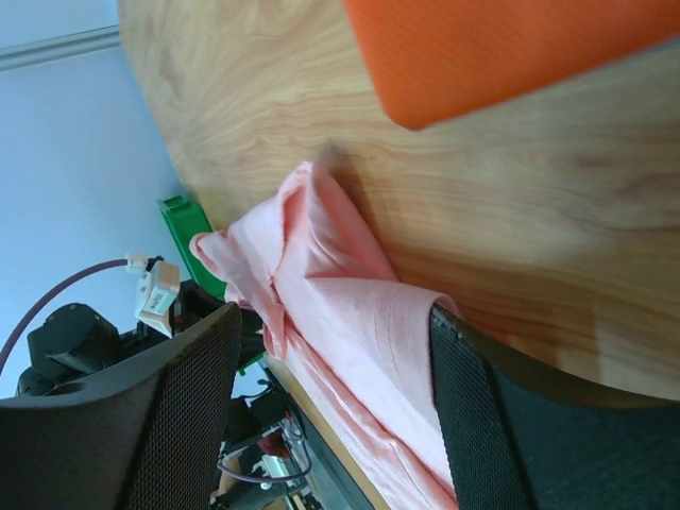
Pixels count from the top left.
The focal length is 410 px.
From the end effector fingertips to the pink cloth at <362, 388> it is 19.3 centimetres.
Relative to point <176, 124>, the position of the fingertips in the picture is lower.
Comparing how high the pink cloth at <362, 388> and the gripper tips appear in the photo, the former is lower.
